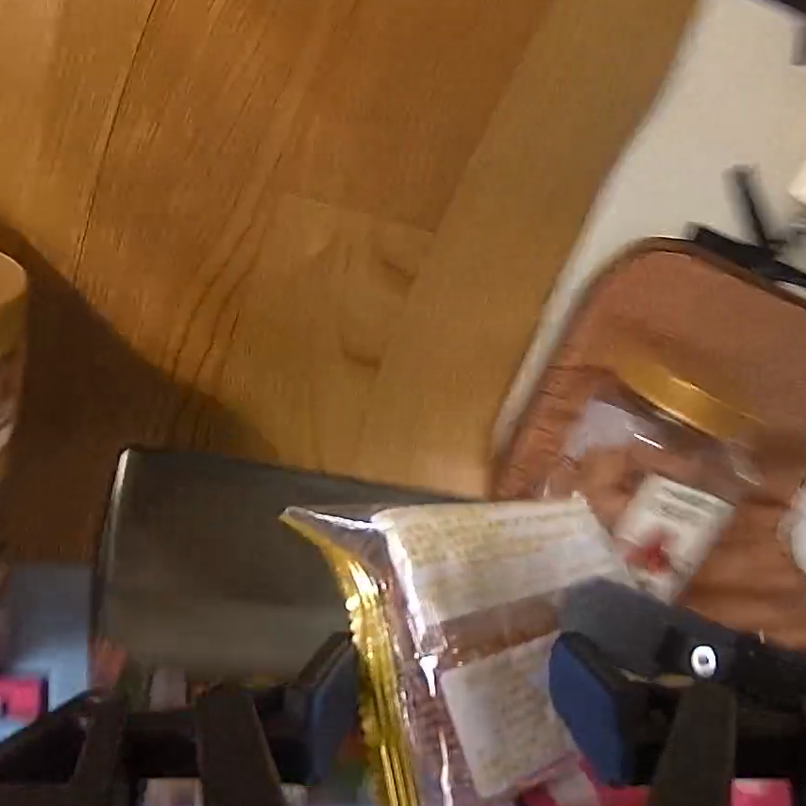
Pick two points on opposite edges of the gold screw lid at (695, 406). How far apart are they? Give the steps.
Actual span: about 7.8 cm
Edges: (621, 356), (738, 435)
Span in pixels = sqrt((738 - 621)^2 + (435 - 356)^2) = 141 px
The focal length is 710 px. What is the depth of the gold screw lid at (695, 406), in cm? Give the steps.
Depth = focal length * actual span / span in pixels = 710 * 7.8 / 141 = 39.3 cm
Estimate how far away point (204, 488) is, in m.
0.27
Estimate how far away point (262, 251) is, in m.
0.32
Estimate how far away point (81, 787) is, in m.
0.07
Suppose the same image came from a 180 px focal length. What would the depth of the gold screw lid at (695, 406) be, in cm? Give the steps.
Depth = focal length * actual span / span in pixels = 180 * 7.8 / 141 = 10.0 cm
